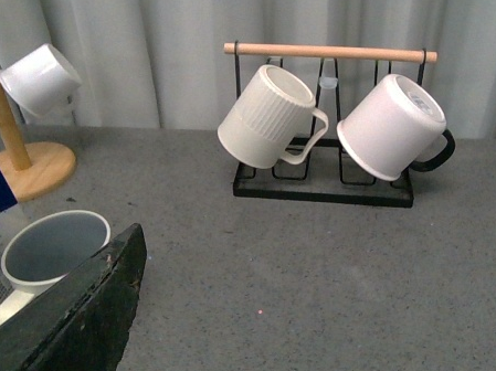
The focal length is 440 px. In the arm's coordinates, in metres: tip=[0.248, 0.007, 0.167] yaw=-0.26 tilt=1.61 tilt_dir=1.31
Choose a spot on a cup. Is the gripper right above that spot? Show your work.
Cup: pixel (274, 108)
Where the gripper would land: below the image
Offset right in the image ≈ -0.018 m
Offset up in the image ≈ 0.353 m
Image right, in the arm's axes = (cos(yaw), sin(yaw)) = (cos(-0.26), sin(-0.26)) = (0.966, -0.257)
Image up, in the arm's axes = (-sin(yaw), cos(yaw)) = (0.257, 0.966)
Move = offset right · image right + offset up · image up = -0.018 · (0.966, -0.257) + 0.353 · (0.257, 0.966) = (0.073, 0.346) m
Target = tip + move = (0.248, 0.007) + (0.073, 0.346) = (0.321, 0.353) m
Length of the move = √(0.073² + 0.346²) = 0.354 m
Lined up (within 0.02 m)? 0.354 ≥ 0.02, so no
